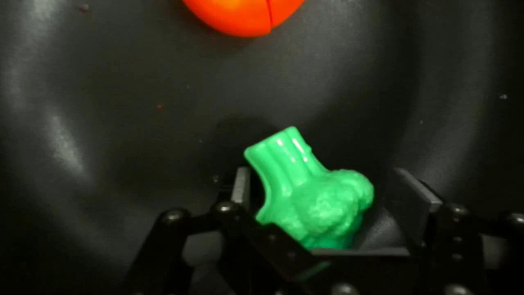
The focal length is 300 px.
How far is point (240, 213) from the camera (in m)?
0.115
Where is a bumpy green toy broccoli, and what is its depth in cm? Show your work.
Location: (319, 199)
Edge pixels: (245, 152), (356, 230)
Size in the image = sqrt((356 - 245)^2 + (230 - 152)^2) = 136 px
Real size ≈ 6.5 cm
Distance from the camera = focal length * real size / size in the image = 300 * 6.5 / 136 = 14.3 cm
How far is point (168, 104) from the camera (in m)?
0.149
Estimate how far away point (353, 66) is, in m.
0.155
